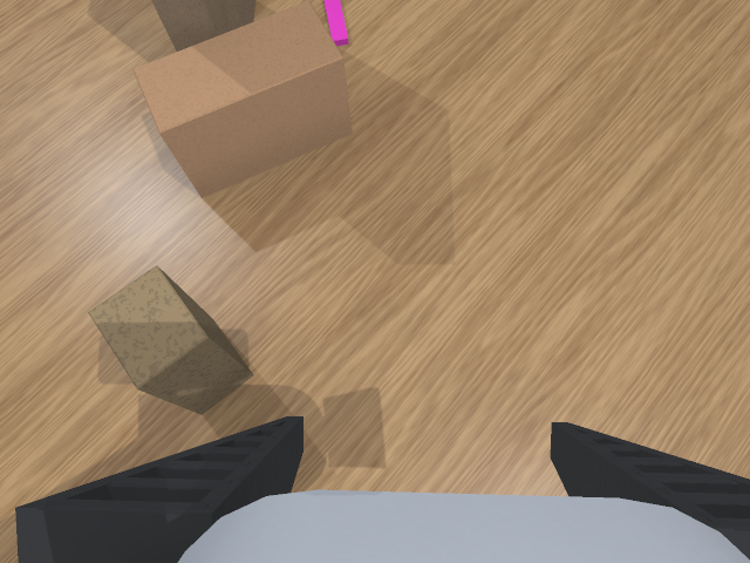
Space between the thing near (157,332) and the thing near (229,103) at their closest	81mm
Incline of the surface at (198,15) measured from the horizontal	90 degrees
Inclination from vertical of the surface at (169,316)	90 degrees
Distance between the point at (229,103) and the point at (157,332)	130mm
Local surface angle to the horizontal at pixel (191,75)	0 degrees
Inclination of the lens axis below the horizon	69 degrees
